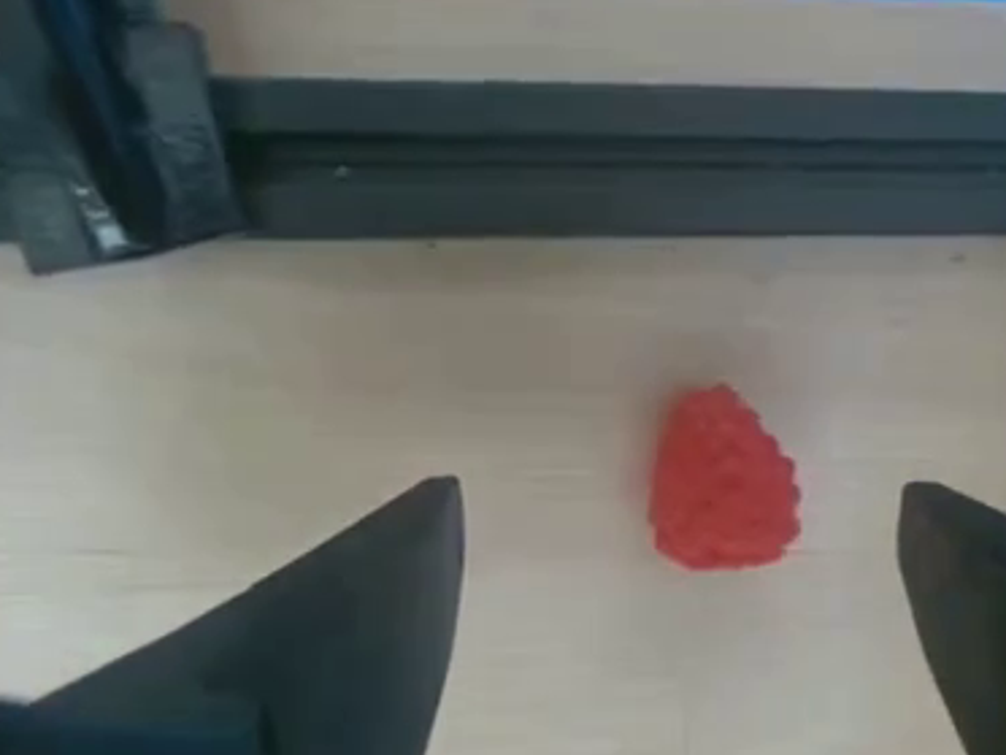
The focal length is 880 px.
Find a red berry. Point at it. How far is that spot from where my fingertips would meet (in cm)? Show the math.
Where the fingertips would meet: pixel (700, 536), depth ≈ 10.9 cm
Red berry: pixel (720, 474), depth ≈ 13.4 cm
Ahead = object depth - fingertip depth = 13.4 - 10.9 = 2.5 cm
Right of the fingertips ≈ 0.6 cm
Down from the fingertips ≈ -0.5 cm
Distance = √(ahead² + right² + down²) = √(2.5² + 0.6² + (-0.5)²) = 2.6 cm
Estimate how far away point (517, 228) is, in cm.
12.3
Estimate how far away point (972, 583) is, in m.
0.090
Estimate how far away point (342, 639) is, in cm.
6.7
